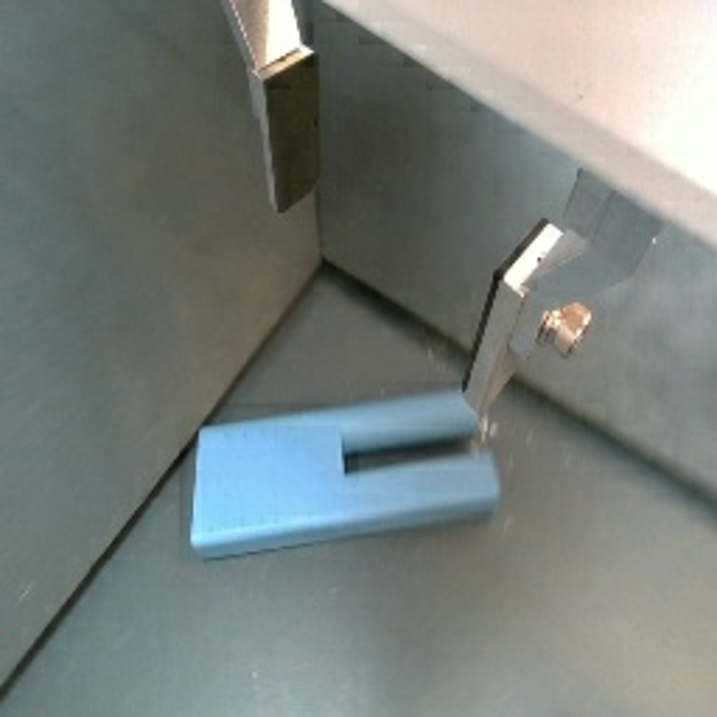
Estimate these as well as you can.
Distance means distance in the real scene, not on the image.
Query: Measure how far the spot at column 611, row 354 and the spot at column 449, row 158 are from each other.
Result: Around 12.5 cm.
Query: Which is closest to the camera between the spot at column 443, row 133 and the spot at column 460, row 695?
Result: The spot at column 460, row 695.
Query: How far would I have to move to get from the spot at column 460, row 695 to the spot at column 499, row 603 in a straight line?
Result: Around 3.7 cm.
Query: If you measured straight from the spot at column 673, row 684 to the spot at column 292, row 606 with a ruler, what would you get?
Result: Around 17.1 cm.
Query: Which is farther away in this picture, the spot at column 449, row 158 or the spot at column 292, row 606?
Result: The spot at column 449, row 158.
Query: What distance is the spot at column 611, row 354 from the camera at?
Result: Around 23.4 cm.
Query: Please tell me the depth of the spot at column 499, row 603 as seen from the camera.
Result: Around 20.7 cm.
